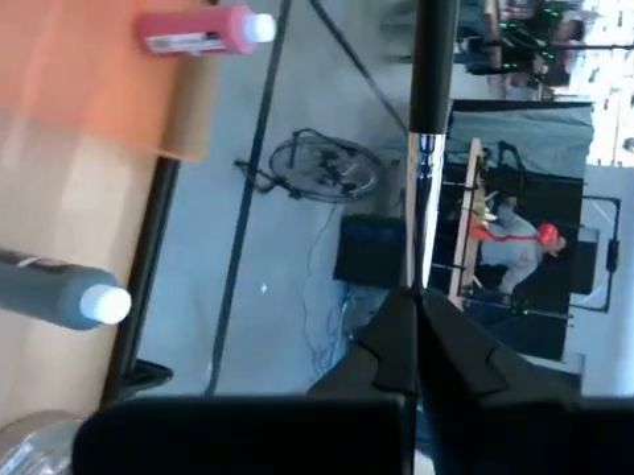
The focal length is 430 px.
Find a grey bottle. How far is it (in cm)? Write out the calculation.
Position in the image: (42, 290)
Edge pixels: (37, 318), (49, 259)
Span in the image = √((49 − 37)² + (318 − 259)²) = 60 px
Physical span ≈ 4.7 cm
Depth = focal length × physical span ÷ span in the image = 430 × 4.7 ÷ 60 = 33.7 cm
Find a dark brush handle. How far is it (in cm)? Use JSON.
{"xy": [429, 66], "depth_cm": 8.5}
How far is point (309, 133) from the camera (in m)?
2.420
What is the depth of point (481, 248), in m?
3.220
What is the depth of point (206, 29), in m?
0.454
